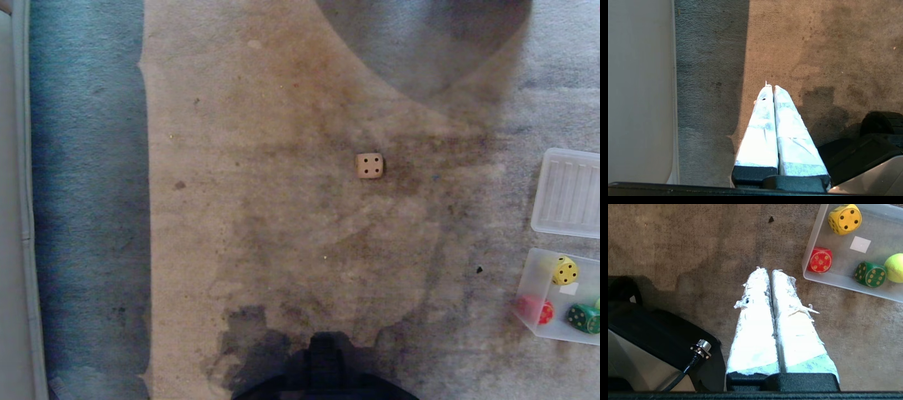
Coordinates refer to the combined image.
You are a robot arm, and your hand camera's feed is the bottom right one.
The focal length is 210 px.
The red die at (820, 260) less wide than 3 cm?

no

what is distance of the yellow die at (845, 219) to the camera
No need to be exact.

40 cm

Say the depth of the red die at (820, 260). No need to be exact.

44 cm

